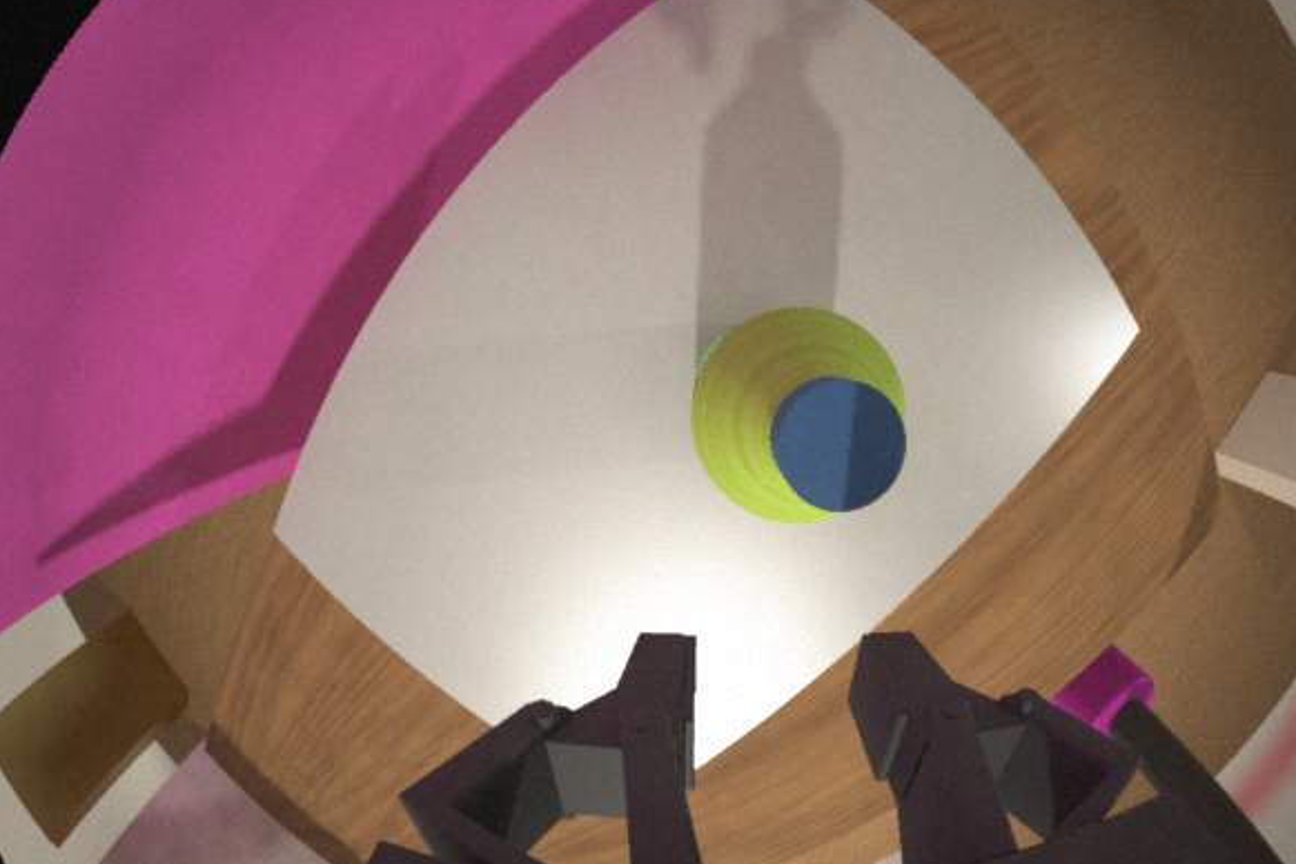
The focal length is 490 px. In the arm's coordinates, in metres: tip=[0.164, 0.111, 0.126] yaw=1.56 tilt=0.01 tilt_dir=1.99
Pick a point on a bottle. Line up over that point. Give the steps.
Bottle: pixel (820, 428)
Going straight down, the gripper lands at: (728, 464)
Offset right in the image ≈ 0.010 m
Offset up in the image ≈ 0.044 m
Image right, in the arm's axes = (cos(yaw), sin(yaw)) = (cos(1.56), sin(1.56)) = (0.011, 1.000)
Image up, in the arm's axes = (-sin(yaw), cos(yaw)) = (-1.000, 0.011)
Move = offset right × image right + offset up × image up = 0.010 × (0.011, 1.000) + 0.044 × (-1.000, 0.011) = (-0.044, 0.010) m
Target = tip + move = (0.164, 0.111) + (-0.044, 0.010) = (0.120, 0.121) m
Distance to move = √((-0.044)² + 0.010²) = 0.045 m
Lined up before moving (within 0.02 m)? 0.045 ≥ 0.02, so no
